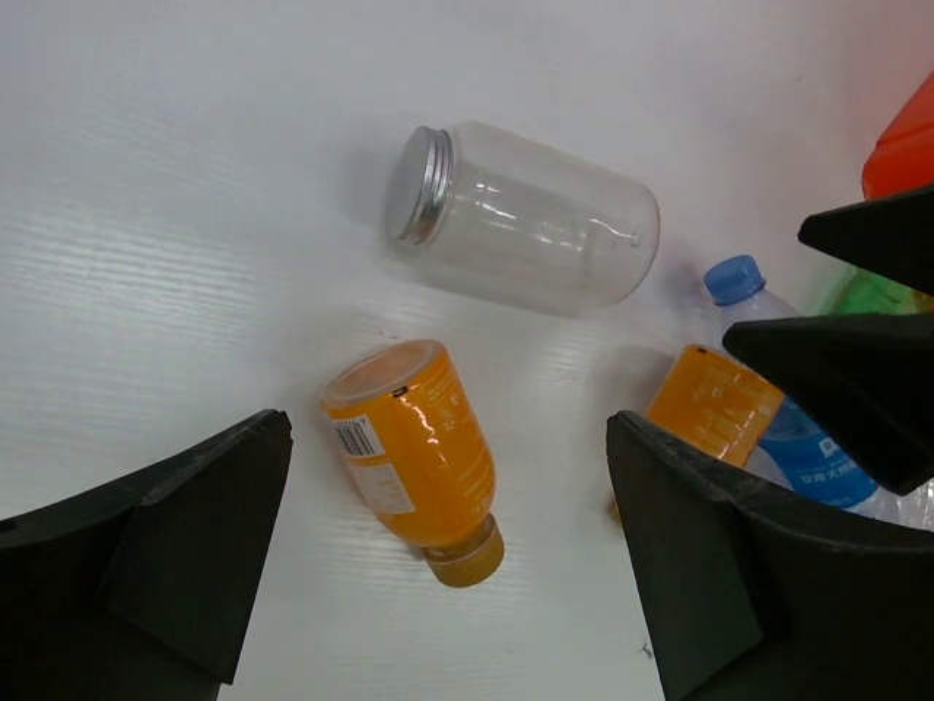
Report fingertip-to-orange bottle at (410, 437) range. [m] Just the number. 0.086
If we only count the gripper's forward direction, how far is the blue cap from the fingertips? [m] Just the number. 0.173
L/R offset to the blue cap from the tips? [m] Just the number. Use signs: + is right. 0.167
